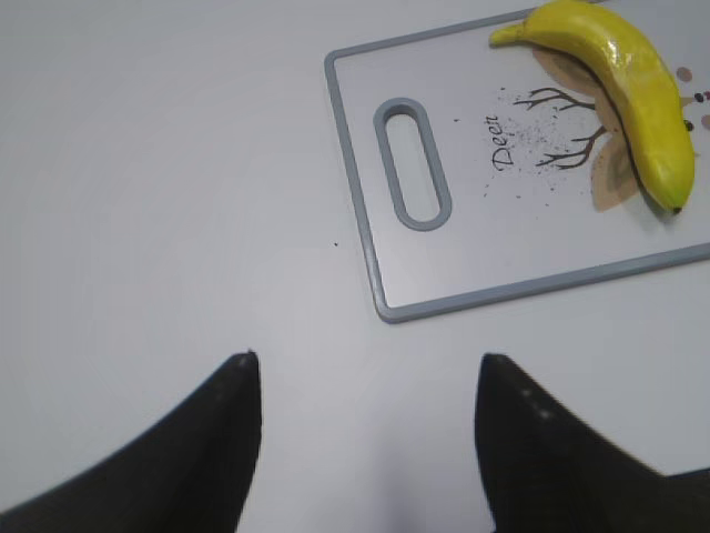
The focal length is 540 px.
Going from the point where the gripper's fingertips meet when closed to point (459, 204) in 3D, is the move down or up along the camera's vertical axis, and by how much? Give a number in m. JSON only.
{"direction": "up", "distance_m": 0.064}

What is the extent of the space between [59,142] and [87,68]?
0.232 feet

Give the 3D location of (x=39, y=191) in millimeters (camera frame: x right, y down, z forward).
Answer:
(-238, -44, 410)

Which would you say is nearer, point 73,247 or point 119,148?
point 73,247

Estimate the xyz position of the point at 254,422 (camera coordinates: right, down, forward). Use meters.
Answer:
(-0.022, 0.036, 0.113)

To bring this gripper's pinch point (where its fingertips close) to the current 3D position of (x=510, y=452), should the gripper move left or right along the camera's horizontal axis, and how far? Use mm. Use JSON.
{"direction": "right", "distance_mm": 25}

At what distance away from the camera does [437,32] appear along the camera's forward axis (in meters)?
0.43

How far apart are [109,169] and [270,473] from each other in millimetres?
251

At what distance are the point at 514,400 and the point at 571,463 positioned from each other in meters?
0.02

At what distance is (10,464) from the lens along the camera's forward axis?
13.35 inches

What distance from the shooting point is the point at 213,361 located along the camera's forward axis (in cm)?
35.4

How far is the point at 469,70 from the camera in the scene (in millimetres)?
416

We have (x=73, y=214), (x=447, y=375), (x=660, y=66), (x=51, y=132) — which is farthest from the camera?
(x=51, y=132)

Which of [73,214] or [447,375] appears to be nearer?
[447,375]

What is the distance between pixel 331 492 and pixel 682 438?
0.21 metres

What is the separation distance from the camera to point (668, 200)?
1.130ft

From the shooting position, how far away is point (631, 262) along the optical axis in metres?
0.35

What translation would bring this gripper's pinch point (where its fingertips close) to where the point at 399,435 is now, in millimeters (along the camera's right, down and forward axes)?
(23, 80, 210)

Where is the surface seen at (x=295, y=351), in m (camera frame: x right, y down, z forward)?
(-0.041, 0.066, 0.353)

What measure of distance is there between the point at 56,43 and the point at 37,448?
324mm

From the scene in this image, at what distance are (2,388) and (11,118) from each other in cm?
21.5

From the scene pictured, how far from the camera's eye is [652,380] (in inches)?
13.11

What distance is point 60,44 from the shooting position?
0.46m

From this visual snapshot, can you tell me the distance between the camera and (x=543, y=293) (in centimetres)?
35.7

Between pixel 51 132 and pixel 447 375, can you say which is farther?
pixel 51 132

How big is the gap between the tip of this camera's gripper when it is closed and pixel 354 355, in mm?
232

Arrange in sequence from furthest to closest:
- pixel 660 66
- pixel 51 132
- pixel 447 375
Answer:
1. pixel 51 132
2. pixel 660 66
3. pixel 447 375
